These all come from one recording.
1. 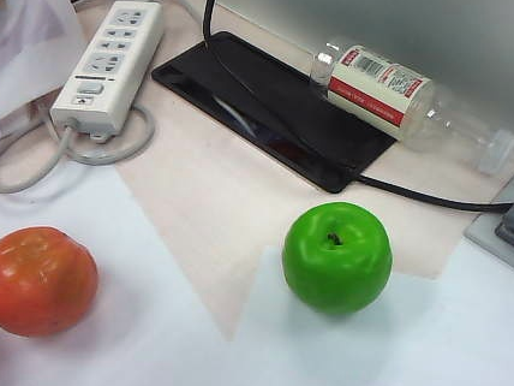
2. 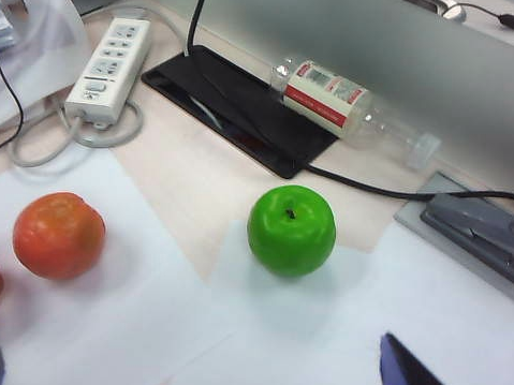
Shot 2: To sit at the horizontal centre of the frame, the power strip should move right.
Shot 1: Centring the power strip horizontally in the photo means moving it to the right.
